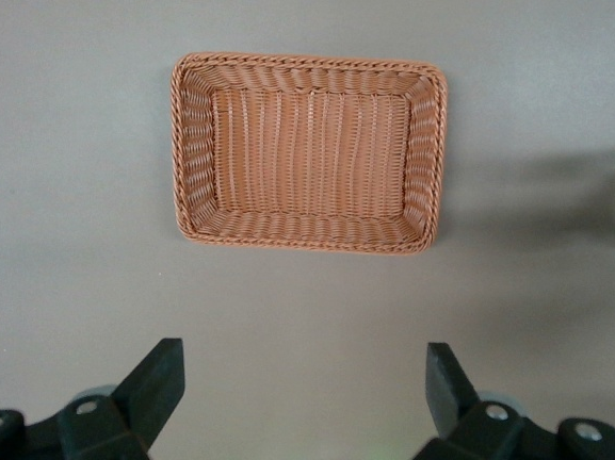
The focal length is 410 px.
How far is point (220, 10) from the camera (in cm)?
55.3
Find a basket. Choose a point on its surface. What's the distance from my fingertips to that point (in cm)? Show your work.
Where the fingertips would meet: at (305, 365), depth ≈ 16.4 cm
Basket: at (303, 151), depth ≈ 58.5 cm
Ahead = object depth - fingertip depth = 58.5 - 16.4 = 42.1 cm
Right of the fingertips ≈ -3.0 cm
Down from the fingertips ≈ -14.3 cm
Straight-line distance = √(ahead² + right² + down²) = √(42.1² + (-3.0)² + (-14.3)²) = 44.6 cm
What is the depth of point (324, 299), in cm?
62.8
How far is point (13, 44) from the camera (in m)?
0.57
